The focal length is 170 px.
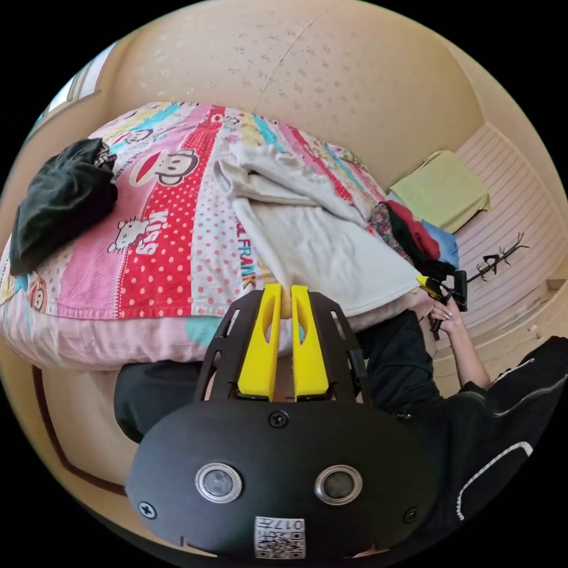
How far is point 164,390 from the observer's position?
166mm

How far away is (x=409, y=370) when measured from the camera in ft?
1.36

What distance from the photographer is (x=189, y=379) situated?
201 millimetres

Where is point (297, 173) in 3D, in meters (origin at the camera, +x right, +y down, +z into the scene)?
(0.045, -0.451, 0.555)

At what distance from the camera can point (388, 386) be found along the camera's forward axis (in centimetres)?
42.1

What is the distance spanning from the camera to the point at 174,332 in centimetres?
20.1

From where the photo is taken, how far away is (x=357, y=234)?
50.7 centimetres

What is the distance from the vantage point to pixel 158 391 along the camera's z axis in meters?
0.16

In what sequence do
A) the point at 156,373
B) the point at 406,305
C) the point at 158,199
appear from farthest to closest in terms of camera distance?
the point at 406,305, the point at 158,199, the point at 156,373

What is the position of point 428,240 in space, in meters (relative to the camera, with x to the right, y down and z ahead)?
(0.682, -0.240, 0.613)

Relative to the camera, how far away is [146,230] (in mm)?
227

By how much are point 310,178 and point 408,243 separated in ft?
1.75

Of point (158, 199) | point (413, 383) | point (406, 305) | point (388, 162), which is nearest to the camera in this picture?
point (158, 199)

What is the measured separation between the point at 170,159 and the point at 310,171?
0.56 metres

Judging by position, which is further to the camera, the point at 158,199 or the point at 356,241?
the point at 356,241

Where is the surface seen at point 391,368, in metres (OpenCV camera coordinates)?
(0.348, 0.259, 0.456)

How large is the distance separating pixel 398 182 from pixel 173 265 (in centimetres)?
281.6

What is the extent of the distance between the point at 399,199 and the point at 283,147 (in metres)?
2.04

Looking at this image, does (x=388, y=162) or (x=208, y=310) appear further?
(x=388, y=162)

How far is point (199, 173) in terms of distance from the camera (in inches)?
13.21

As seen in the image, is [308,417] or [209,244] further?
[209,244]

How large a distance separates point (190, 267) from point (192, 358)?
5.42 inches

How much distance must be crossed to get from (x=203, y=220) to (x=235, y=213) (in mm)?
70
